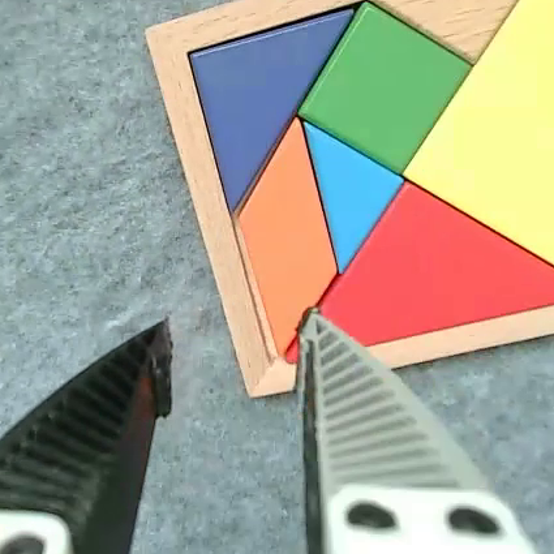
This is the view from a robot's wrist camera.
1. which way does the dark blue triangle seen at (253, 80) need to move to get to the yellow triangle seen at (499, 154)? left or right?
right
2. Which horizontal direction does the dark blue triangle seen at (253, 80) take toward the green square in this image, right or left?
right
3. For the red triangle seen at (430, 271) to reach the location of the green square seen at (387, 82), what distances along the camera's left/right, up/down and forward/back are needed? Report lengths in millimeters. Use signs: + is right and up and forward.
[-17, 54, -13]
4. The direction from the yellow triangle seen at (499, 154) to the red triangle seen at (430, 271) in the image: down or up?
down
5. Can you tell me if the green square is too wide for a gripper that opens to 20 millimeters? Reply YES or NO.
YES.
